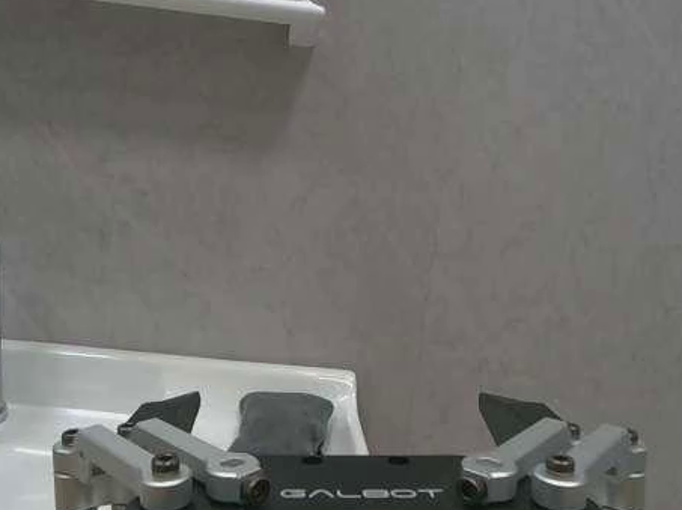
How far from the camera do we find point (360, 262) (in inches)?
26.49

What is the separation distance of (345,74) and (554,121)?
0.24 metres

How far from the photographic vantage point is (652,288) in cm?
71.0

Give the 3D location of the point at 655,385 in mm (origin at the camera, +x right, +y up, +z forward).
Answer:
(386, -161, 729)

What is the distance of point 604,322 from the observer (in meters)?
0.71

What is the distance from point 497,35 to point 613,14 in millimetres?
133

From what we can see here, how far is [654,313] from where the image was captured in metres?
0.71

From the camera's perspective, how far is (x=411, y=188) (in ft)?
2.18

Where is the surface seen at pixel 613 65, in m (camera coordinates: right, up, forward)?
(0.304, 0.212, 0.668)

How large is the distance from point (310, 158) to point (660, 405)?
1.725 feet

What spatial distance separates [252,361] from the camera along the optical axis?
678 millimetres

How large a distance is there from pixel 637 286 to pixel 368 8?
0.45 metres

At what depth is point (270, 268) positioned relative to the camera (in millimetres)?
662

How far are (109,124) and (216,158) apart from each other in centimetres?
11.9

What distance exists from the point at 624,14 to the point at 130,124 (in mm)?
554

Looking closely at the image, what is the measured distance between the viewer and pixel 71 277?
637 millimetres

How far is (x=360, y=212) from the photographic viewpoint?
66.4cm

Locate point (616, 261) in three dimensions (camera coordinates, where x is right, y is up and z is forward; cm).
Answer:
(32.4, -0.7, 70.2)
